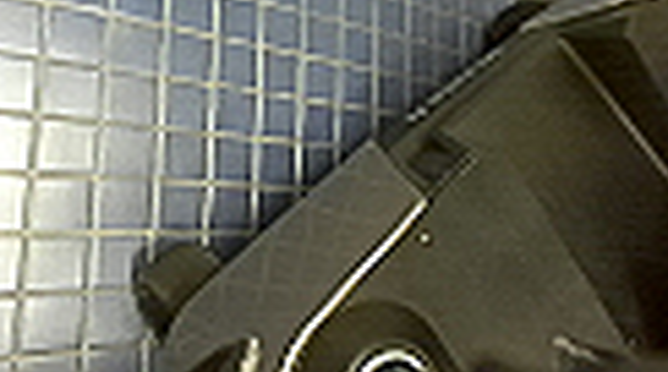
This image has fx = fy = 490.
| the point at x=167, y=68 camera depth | 49.2 centimetres |
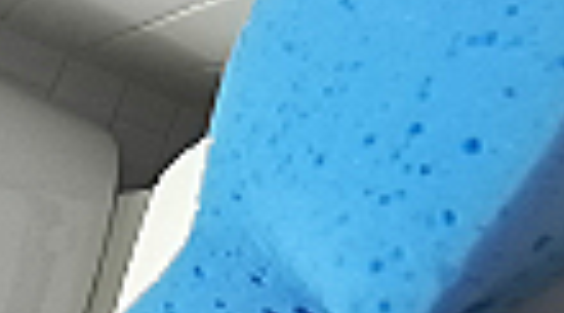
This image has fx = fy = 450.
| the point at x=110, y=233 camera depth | 41.9 centimetres |
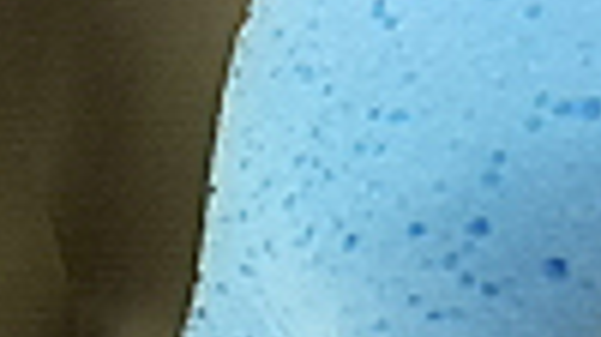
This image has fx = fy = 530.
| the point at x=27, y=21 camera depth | 22.7 centimetres |
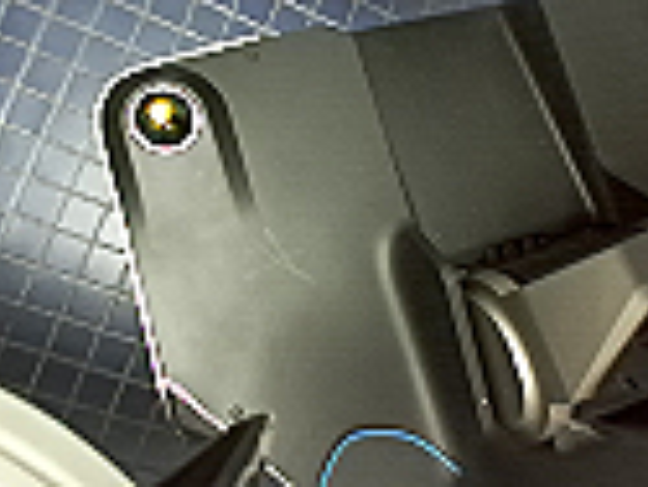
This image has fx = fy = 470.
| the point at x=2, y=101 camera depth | 58.3 centimetres |
